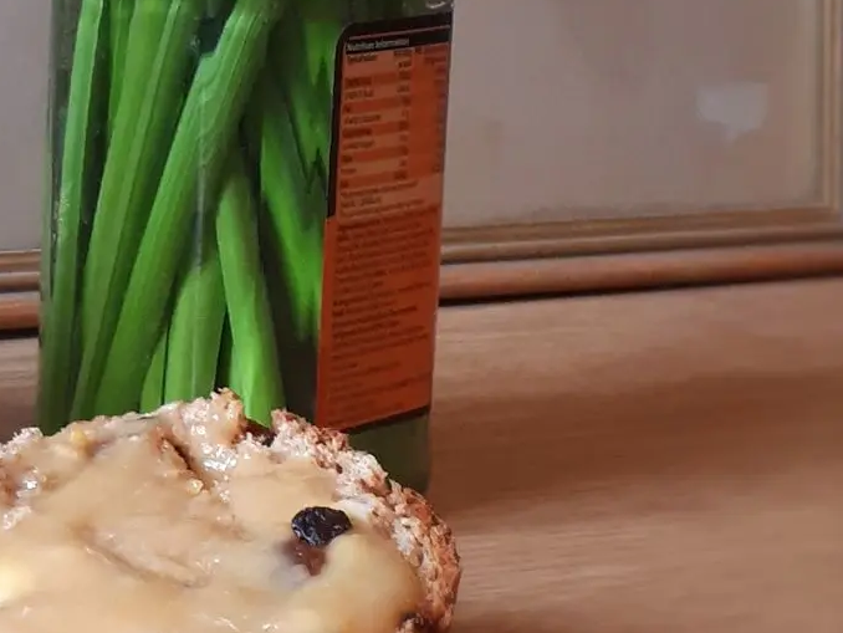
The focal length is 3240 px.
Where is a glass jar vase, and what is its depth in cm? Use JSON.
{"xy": [253, 76], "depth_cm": 59.9}
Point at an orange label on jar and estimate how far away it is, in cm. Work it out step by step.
Location: (384, 224)
Edges: (364, 424), (398, 23)
Apparent size = √((398 - 364)² + (424 - 23)²) = 402 px
True size ≈ 7.6 cm
Distance = focal length × true size / apparent size = 3240 × 7.6 / 402 = 61.3 cm
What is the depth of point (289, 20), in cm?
59.9
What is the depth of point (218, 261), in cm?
60.7
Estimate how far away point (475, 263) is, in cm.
80.2
